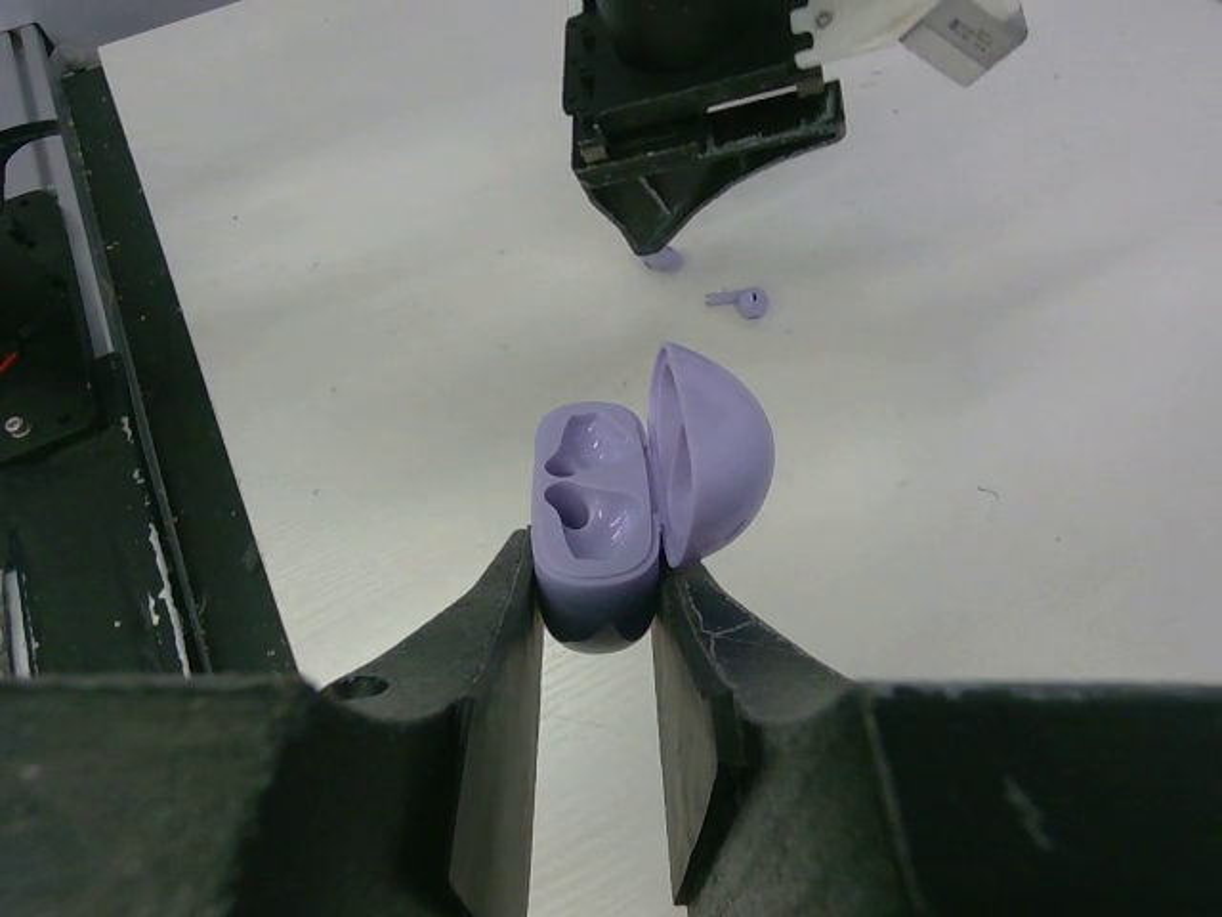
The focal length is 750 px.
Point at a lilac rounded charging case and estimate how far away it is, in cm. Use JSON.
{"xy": [625, 497], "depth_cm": 12.4}
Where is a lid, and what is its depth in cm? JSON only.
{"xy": [711, 430], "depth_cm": 11.3}
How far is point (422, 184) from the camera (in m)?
0.46
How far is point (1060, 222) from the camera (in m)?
0.42
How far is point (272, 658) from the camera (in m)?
0.32
